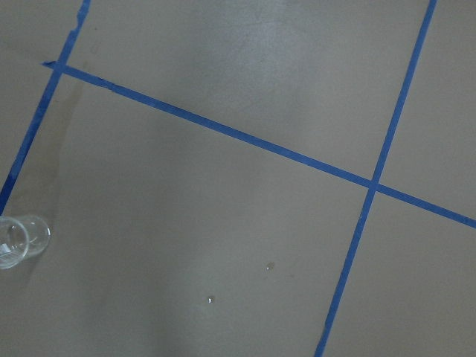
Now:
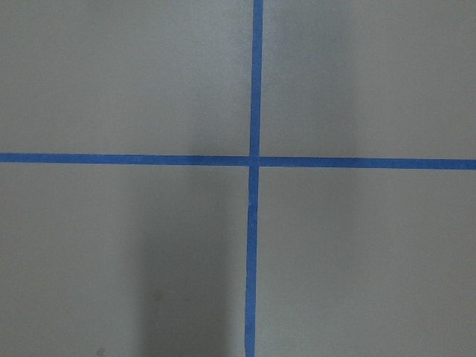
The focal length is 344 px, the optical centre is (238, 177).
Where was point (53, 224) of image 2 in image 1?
[200, 182]
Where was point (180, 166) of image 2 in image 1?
[317, 170]
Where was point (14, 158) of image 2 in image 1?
[182, 113]
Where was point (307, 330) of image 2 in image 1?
[372, 323]
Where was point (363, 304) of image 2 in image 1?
[415, 315]
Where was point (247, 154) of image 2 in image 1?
[370, 178]
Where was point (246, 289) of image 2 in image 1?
[338, 281]
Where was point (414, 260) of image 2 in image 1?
[458, 294]
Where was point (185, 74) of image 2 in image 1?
[343, 98]
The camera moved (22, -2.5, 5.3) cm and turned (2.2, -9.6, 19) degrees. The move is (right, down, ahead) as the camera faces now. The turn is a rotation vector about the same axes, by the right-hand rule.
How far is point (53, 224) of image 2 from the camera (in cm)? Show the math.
Same point in image 1: (200, 182)
Lens distortion: small
Without the rotation = (200, 182) rotated by (-2.2, 9.6, -19) degrees = (263, 198)
Disparity in x = 263 - 53 = 210 px
Pixels from centre = 263 - 238 = 25 px
Depth = (focal length * move right - pixels from centre * move ahead) / disparity = (344 * 22 - 25 * 5.3) / 210 = (7568 - 132.5) / 210 = 7435.5 / 210 = 35.4 cm
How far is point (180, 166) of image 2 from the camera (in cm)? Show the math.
Same point in image 1: (317, 170)
Lens distortion: small
Without the rotation = (317, 170) rotated by (-2.2, 9.6, -19) degrees = (375, 146)
Disparity in x = 375 - 180 = 195 px
Pixels from centre = 375 - 238 = 137 px
Depth = (focal length * move right - pixels from centre * move ahead) / disparity = (344 * 22 - 137 * 5.3) / 195 = (7568 - 726.1) / 195 = 6841.9 / 195 = 35.1 cm
